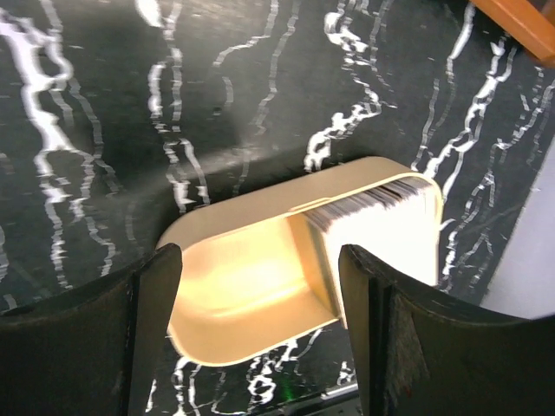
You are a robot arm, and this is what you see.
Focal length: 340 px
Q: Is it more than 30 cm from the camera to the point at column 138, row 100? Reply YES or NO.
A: NO.
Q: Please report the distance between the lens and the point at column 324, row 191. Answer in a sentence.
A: In this image, the depth of the point at column 324, row 191 is roughly 19.8 cm.
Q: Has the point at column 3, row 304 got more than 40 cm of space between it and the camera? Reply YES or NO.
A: NO.
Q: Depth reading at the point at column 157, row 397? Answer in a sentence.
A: The point at column 157, row 397 is at a depth of 27.4 cm.
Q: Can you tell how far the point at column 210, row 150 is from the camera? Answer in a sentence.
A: The estimated depth of the point at column 210, row 150 from the camera is 19.9 cm.
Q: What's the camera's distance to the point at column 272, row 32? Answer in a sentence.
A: The point at column 272, row 32 appears at a camera distance of 18.3 cm.
